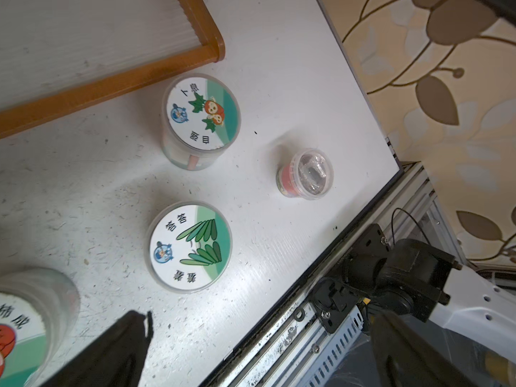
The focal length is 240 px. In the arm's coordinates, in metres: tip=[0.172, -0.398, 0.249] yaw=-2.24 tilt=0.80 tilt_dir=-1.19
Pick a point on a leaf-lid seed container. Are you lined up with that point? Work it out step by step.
Leaf-lid seed container: at (189, 247)
Where the gripper would land if it went straight down: (189, 276)
Offset right in the picture ~ -0.001 m
Offset up in the picture ~ 0.024 m
Picture right, in the arm's axes = (cos(yaw), sin(yaw)) = (cos(-2.24), sin(-2.24)) = (-0.620, -0.784)
Picture up, in the arm's axes = (-sin(yaw), cos(yaw)) = (0.784, -0.620)
Move = offset right * picture right + offset up * picture up = -0.001 * (-0.620, -0.784) + 0.024 * (0.784, -0.620) = (0.019, -0.014) m
Target = tip + move = (0.172, -0.398) + (0.019, -0.014) = (0.191, -0.412) m
Length of the move = sqrt(0.019**2 + (-0.014)**2) = 0.024 m
Lined up (within 0.02 m)? 0.024 >= 0.02, so no
